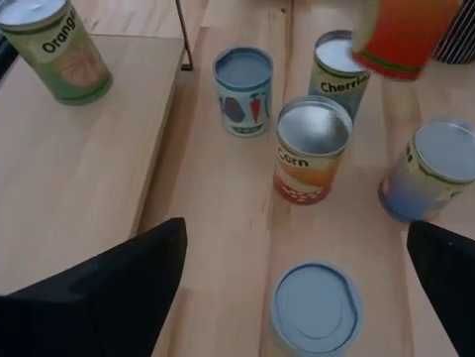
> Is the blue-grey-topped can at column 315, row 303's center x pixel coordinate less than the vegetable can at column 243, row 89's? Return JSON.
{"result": "no"}
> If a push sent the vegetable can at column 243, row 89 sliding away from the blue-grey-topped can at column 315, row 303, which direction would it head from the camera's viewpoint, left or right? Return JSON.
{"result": "left"}
